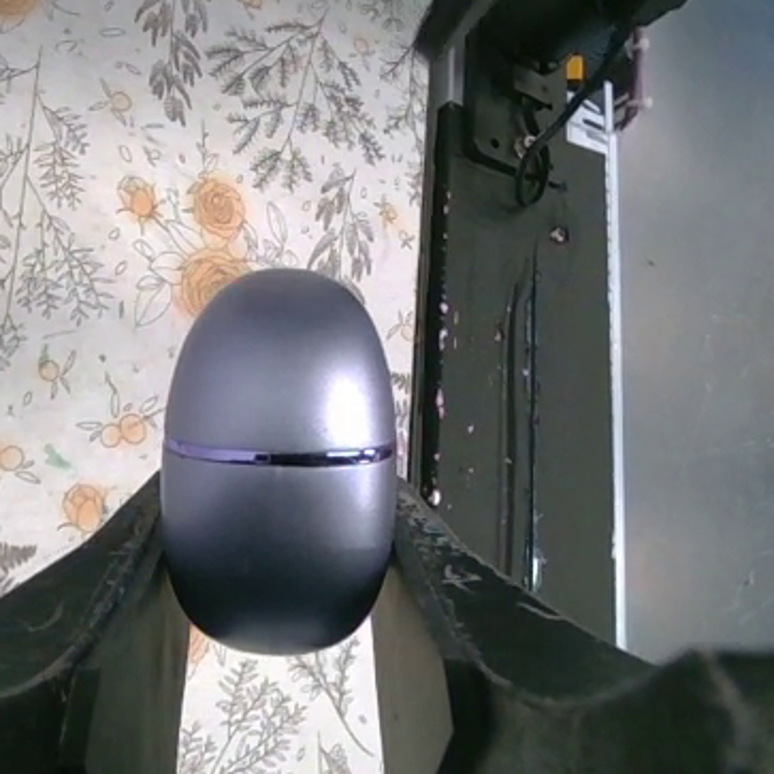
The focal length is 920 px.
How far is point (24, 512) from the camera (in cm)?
35.9
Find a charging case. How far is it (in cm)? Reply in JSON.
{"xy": [278, 391], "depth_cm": 9.9}
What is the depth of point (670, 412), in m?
0.55
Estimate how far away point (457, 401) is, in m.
0.47
